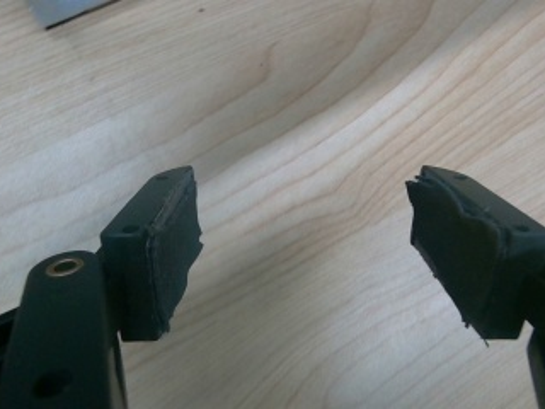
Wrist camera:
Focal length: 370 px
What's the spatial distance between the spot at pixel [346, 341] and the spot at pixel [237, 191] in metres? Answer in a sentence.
I get 0.068 m.
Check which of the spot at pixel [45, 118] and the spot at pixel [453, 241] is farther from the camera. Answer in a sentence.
I'd go with the spot at pixel [45, 118].
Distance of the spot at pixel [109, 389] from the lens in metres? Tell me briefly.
0.049 m or so.
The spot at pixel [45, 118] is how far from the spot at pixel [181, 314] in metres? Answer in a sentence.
The distance is about 0.089 m.
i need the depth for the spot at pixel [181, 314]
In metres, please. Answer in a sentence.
It's about 0.129 m away.
